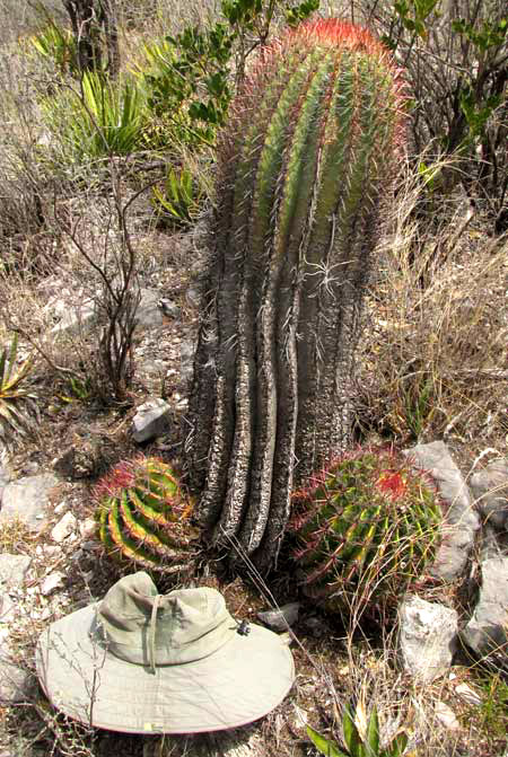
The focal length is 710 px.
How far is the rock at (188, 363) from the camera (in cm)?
337.7
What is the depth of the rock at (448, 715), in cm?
205.3
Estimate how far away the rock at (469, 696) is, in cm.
214.3
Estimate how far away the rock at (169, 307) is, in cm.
381.4
